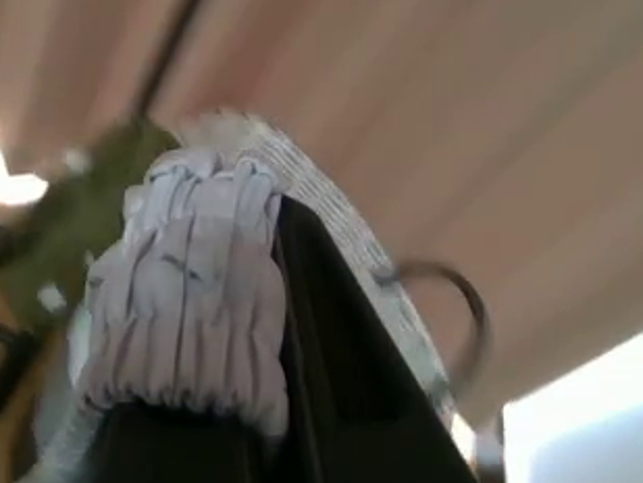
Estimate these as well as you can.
The real-world distance between the surface at (73, 78) and the surface at (373, 11) is approximately 44.0 centimeters.
The camera sees the surface at (363, 3) at a depth of 85.1 centimeters.
Seen from the camera, the surface at (73, 78) lies at a depth of 95.7 centimeters.
The depth of the surface at (65, 90) is 97.3 centimeters.
The Euclidean distance from the surface at (65, 90) to the surface at (219, 55) measures 25.5 centimeters.
The surface at (467, 21) lies at roughly 86.4 centimeters from the camera.
